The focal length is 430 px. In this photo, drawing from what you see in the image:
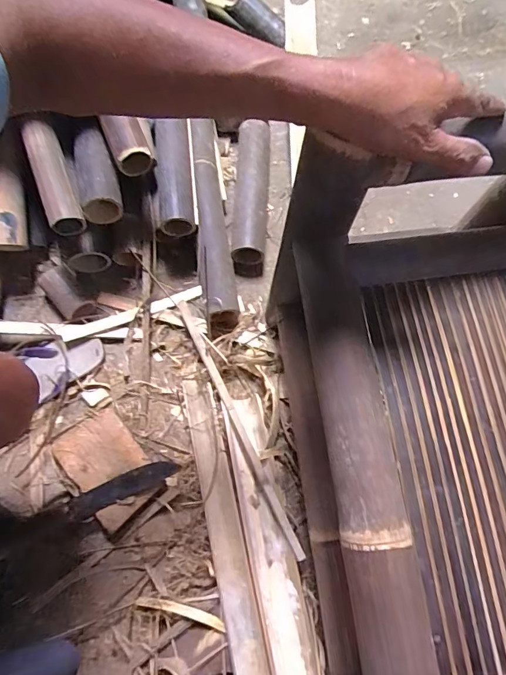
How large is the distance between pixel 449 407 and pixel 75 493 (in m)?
0.577

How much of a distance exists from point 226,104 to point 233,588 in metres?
0.631

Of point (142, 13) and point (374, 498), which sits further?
point (374, 498)

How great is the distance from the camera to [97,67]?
300 millimetres

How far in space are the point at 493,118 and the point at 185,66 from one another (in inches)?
10.75

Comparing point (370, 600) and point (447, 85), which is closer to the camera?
point (447, 85)

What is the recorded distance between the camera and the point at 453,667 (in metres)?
0.398

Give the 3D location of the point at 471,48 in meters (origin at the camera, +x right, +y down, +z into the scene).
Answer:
(0.546, -0.724, 1.076)

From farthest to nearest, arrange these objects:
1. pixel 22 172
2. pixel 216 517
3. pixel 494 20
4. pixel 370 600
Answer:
pixel 494 20 → pixel 22 172 → pixel 216 517 → pixel 370 600

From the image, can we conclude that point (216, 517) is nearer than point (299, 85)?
No

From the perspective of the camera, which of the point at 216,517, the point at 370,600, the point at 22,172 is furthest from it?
the point at 22,172

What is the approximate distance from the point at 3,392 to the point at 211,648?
17.99 inches

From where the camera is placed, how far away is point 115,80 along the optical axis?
30.8 centimetres

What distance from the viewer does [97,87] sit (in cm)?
31.7

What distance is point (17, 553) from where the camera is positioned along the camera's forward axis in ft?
2.173

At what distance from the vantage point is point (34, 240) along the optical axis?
78.7 centimetres

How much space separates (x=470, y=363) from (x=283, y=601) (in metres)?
0.444

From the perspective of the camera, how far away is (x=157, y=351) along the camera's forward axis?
787 mm

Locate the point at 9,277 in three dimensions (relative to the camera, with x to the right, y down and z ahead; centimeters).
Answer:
(-44.9, -11.0, 79.1)

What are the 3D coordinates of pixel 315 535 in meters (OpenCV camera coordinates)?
(0.087, 0.276, 0.599)

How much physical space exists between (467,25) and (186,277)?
99.5 centimetres

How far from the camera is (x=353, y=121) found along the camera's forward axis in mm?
313

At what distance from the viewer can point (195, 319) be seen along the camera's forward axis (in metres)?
0.797
